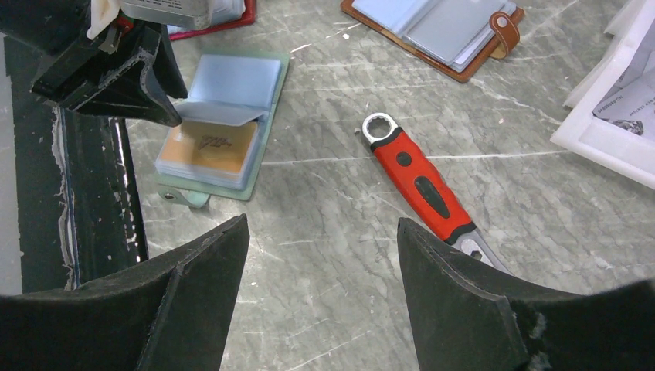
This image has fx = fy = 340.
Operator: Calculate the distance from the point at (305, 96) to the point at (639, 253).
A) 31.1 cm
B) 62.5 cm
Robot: A
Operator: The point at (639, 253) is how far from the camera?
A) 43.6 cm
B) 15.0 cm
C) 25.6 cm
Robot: C
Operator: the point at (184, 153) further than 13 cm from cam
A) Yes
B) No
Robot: A
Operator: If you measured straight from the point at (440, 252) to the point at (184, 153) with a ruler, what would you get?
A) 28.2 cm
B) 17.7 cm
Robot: A
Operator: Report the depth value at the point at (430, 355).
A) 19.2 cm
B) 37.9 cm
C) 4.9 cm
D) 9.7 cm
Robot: D
